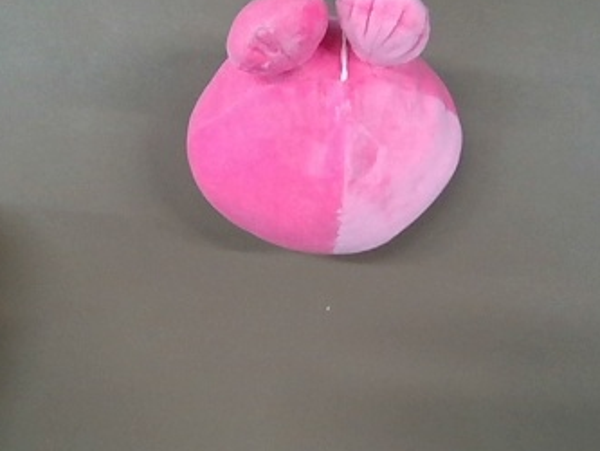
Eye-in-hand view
I'd like the distance from the camera to the spot at pixel <186, 448>. Measure in m.
Answer:
The distance from the camera to the spot at pixel <186, 448> is 0.590 m.
The spot at pixel <168, 6> is how far from the camera (m)?
Answer:
Judging by eye, the spot at pixel <168, 6> is 0.544 m from the camera.
In this picture, how far from the camera is the spot at pixel <269, 343> (m)?
Answer:
The camera sees the spot at pixel <269, 343> at a depth of 0.579 m.
The spot at pixel <74, 399> and the spot at pixel <545, 42>: distance (m)?
Answer:
Measured point to point, the spot at pixel <74, 399> and the spot at pixel <545, 42> are 0.482 m apart.
How far away from the viewer does the spot at pixel <74, 399> sit (m)?
Answer:
The distance from the camera to the spot at pixel <74, 399> is 0.583 m.
Compute the depth of the spot at pixel <121, 262> in camera coordinates. Measure in m.
Answer:
Judging by eye, the spot at pixel <121, 262> is 0.569 m from the camera.
Find the distance between the spot at pixel <545, 42> and the camera. Measure in m.
Answer:
Looking through the camera, the spot at pixel <545, 42> is about 0.551 m away.
Find the real distance, not the image one, between the spot at pixel <186, 448> and the spot at pixel <121, 262>. Measure in m.
Answer:
The real-world distance between the spot at pixel <186, 448> and the spot at pixel <121, 262> is approximately 0.168 m.
